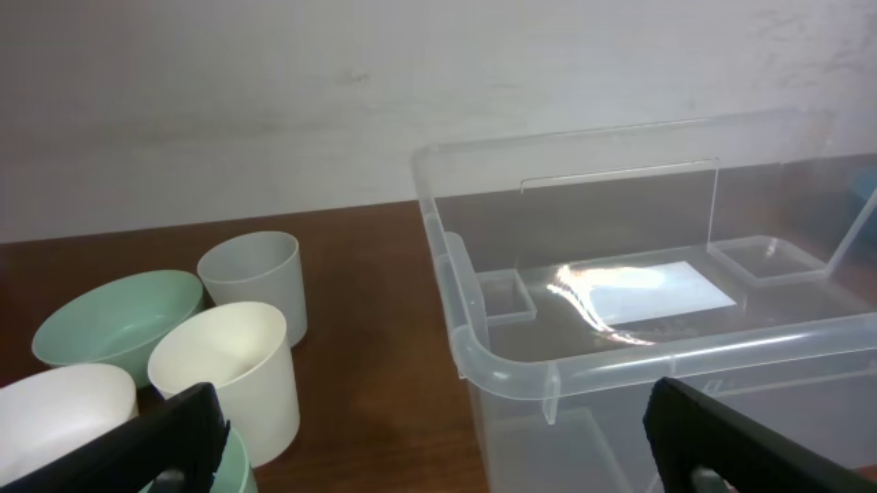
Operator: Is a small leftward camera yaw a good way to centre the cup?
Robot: yes
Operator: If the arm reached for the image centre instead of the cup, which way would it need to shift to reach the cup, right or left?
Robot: left
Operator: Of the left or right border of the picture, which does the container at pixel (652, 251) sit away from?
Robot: left
